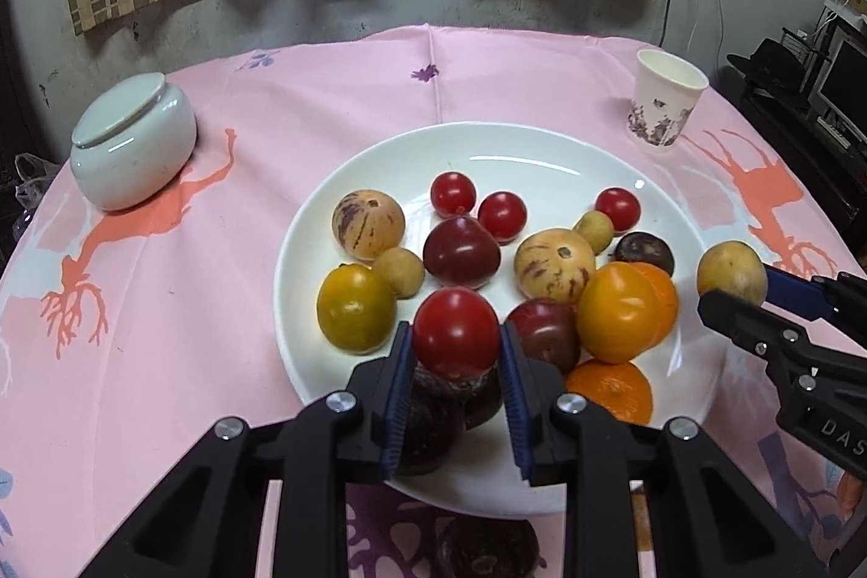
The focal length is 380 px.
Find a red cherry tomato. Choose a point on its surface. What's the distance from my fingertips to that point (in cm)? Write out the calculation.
Where the fingertips would meet: pixel (453, 333), depth: about 13.1 cm
Red cherry tomato: pixel (455, 333), depth: about 10.5 cm
Forward = object depth - fingertip depth = 10.5 - 13.1 = -2.6 cm
Right of the fingertips: about 0.0 cm
Down from the fingertips: about -0.7 cm
Straight-line distance = sqrt(forward^2 + right^2 + down^2) = sqrt((-2.6)^2 + 0.0^2 + (-0.7)^2) = 2.7 cm
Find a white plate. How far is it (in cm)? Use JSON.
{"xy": [307, 239], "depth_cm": 20.1}
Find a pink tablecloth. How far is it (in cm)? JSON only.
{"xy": [209, 165], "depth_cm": 27.8}
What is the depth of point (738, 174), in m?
0.30
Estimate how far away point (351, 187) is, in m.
0.23
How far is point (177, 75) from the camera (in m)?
0.39
